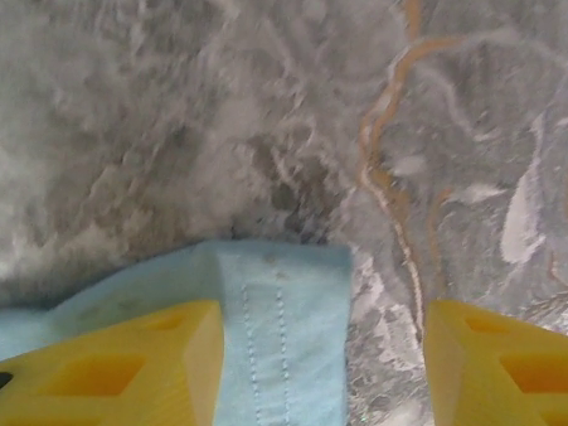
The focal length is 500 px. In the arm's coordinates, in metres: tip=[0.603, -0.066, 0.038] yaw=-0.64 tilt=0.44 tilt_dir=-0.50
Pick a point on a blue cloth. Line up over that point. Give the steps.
Blue cloth: at (282, 293)
Spot straight below the gripper: (304, 300)
Error right in the image ≈ -0.005 m
Error up in the image ≈ 0.003 m
Image right, in the arm's axes = (cos(yaw), sin(yaw)) = (cos(-0.64), sin(-0.64)) = (0.802, -0.597)
Image up, in the arm's axes = (-sin(yaw), cos(yaw)) = (0.597, 0.802)
Move = error right × image right + error up × image up = -0.005 × (0.802, -0.597) + 0.003 × (0.597, 0.802) = (-0.002, 0.005) m
Target = tip + move = (0.603, -0.066) + (-0.002, 0.005) = (0.601, -0.061) m
Length of the move = √((-0.002)² + 0.005²) = 0.005 m
Lined up already (within 0.02 m)? 0.005 < 0.02, so yes
